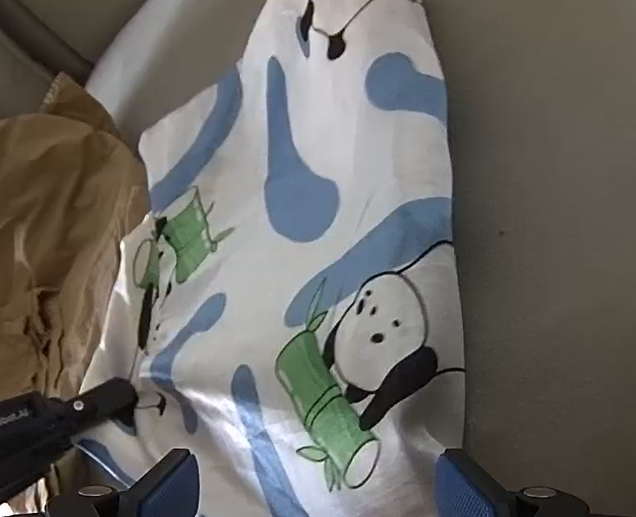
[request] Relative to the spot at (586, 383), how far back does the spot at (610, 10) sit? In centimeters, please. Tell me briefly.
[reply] 3.1 cm more distance.
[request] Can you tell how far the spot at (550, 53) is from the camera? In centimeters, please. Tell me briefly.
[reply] About 21.3 cm from the camera.
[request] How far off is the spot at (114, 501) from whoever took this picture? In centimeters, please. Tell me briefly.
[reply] Around 9.2 cm.
